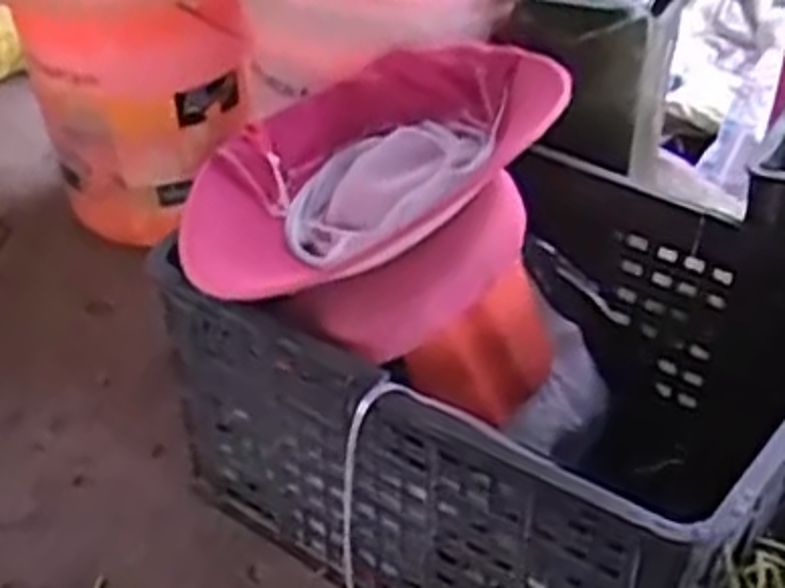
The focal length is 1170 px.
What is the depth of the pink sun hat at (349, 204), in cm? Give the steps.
Edges: (180, 216), (527, 216)
Actual size ≈ 28.1 cm
Size in pixels = 527 - 180 = 347 px
Depth = focal length · actual size / size in pixels = 1170 · 28.1 / 347 = 94.7 cm
